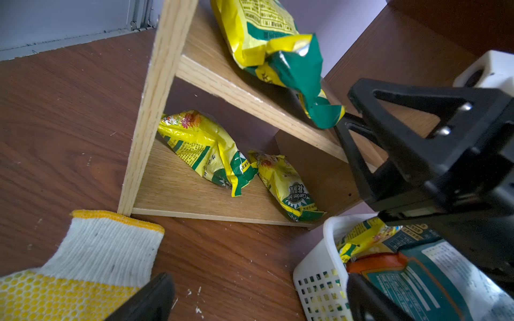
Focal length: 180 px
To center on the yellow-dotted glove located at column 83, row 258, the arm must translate left.
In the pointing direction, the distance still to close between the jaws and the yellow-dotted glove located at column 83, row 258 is 4 cm.
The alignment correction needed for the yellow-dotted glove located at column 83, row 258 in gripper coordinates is 14 cm left and 4 cm down.
